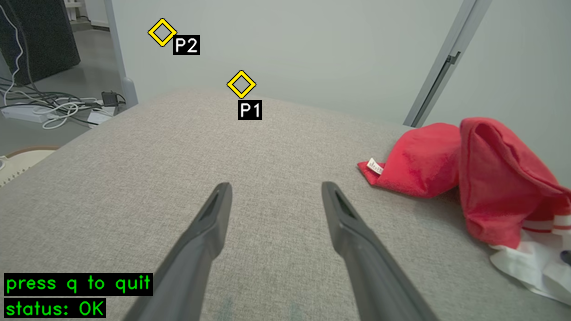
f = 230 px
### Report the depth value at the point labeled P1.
Around 0.755 m.

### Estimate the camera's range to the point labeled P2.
The point labeled P2 sits about 0.695 m away.

